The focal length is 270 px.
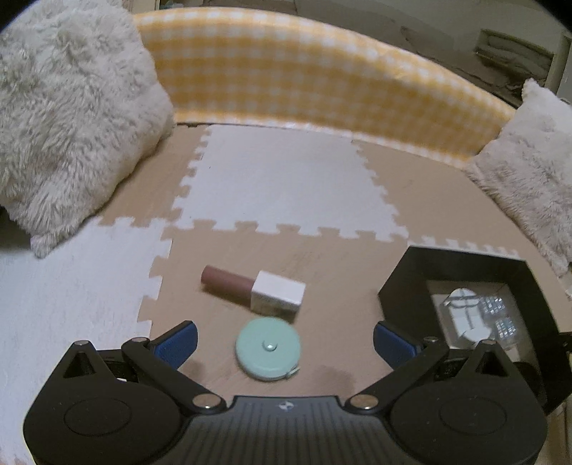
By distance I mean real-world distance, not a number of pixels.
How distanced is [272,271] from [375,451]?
0.215 meters

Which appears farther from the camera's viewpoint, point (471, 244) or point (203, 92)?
point (203, 92)

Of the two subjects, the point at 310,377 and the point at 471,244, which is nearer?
the point at 310,377

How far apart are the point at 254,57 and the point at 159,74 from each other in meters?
0.178

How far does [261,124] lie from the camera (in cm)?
47.6

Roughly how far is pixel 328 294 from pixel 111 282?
20.8cm

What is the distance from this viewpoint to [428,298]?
0.172m

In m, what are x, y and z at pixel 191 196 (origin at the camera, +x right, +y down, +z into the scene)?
(-0.117, -0.080, 0.310)

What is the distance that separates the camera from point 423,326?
0.173 m

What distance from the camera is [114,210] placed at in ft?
0.901

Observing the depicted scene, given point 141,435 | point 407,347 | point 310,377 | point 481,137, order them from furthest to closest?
1. point 481,137
2. point 310,377
3. point 407,347
4. point 141,435

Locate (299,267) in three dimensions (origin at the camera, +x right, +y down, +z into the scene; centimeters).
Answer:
(1.4, 0.7, 26.3)

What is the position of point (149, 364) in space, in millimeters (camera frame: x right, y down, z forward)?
(-44, 34, 75)

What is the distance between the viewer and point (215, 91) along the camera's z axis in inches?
16.28

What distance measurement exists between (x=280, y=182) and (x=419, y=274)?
233mm

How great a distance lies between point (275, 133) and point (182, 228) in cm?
29.5

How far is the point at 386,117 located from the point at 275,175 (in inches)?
11.63

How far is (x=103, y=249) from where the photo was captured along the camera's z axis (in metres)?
0.236

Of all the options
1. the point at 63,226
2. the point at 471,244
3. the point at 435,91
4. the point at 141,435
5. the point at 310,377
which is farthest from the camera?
the point at 435,91

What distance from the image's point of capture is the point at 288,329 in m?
0.203

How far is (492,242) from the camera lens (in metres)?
0.362

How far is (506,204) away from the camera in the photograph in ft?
1.439

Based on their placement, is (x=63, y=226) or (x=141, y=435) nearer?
(x=141, y=435)
